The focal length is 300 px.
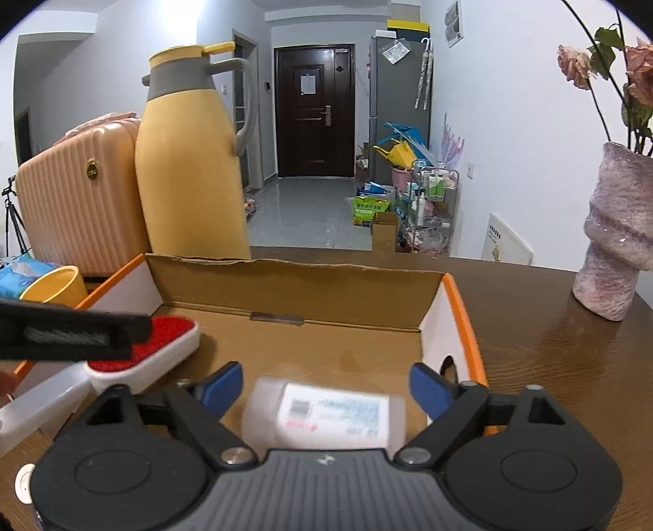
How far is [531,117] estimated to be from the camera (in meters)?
0.760

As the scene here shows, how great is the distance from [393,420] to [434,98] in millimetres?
2752

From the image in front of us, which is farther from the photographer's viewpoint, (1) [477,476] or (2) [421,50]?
(2) [421,50]

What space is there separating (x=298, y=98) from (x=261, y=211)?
204.7 centimetres

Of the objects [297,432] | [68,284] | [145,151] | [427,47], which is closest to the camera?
[297,432]

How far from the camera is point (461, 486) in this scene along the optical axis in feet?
0.145

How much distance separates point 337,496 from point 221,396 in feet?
0.258

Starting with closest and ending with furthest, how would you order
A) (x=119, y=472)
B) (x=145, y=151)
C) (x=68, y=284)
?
1. (x=119, y=472)
2. (x=68, y=284)
3. (x=145, y=151)

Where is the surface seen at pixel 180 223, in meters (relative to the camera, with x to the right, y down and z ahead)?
(-0.177, -0.086, 0.328)

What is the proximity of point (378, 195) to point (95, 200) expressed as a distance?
97.04 inches

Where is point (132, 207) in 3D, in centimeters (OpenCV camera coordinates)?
(-25.9, -11.6, 33.2)

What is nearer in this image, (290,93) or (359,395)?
(359,395)

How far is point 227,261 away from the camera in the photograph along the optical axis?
289 millimetres

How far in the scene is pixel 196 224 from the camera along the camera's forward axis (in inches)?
13.16

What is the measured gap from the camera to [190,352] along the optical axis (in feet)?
0.816

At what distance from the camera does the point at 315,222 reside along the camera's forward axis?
9.275 feet

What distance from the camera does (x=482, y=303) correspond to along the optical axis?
33.9 cm

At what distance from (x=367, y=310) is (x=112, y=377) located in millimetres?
228

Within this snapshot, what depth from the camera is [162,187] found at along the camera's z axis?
30.3 centimetres

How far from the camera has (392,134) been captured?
7.625 feet

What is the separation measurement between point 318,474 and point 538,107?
1189mm

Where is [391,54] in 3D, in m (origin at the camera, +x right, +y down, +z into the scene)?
(0.567, -2.123, 2.022)
